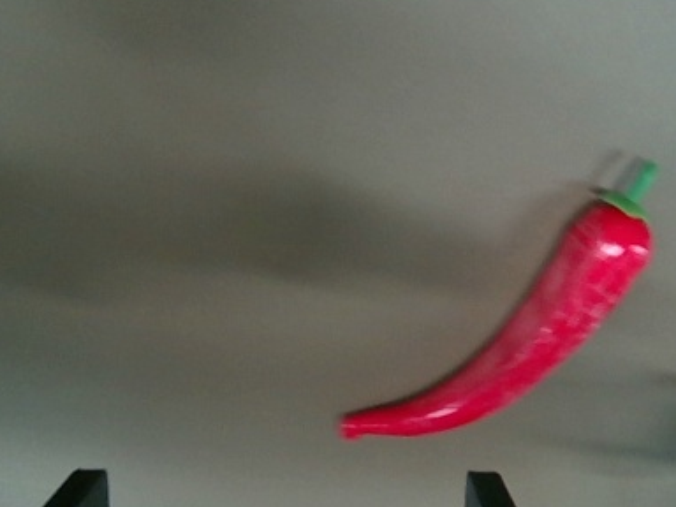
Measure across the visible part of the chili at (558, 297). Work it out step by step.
Physical span ≈ 14.1 cm
Endpoints: (400, 435), (645, 223)
Apparent span = sqrt((645 - 400)^2 + (435 - 223)^2) = 324 px
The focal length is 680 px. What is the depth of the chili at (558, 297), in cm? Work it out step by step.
Distance from the camera = focal length * physical span / apparent span = 680 * 14.1 / 324 = 29.6 cm
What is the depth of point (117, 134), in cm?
22.5
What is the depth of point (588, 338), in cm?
31.7
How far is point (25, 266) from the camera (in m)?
0.244
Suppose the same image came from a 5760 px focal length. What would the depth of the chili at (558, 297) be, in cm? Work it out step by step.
Distance from the camera = focal length * physical span / apparent span = 5760 * 14.1 / 324 = 250.7 cm
